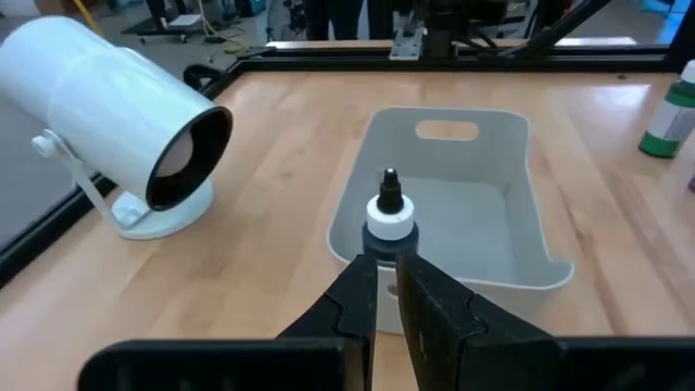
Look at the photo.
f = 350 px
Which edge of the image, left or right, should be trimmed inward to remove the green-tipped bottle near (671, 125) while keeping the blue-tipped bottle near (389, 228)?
Right.
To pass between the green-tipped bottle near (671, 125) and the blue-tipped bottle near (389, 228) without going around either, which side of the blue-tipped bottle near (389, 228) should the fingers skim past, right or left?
Right.
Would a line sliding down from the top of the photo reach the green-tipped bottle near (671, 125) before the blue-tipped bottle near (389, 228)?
Yes.
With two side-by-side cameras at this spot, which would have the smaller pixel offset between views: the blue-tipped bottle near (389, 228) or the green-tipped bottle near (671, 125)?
The green-tipped bottle.
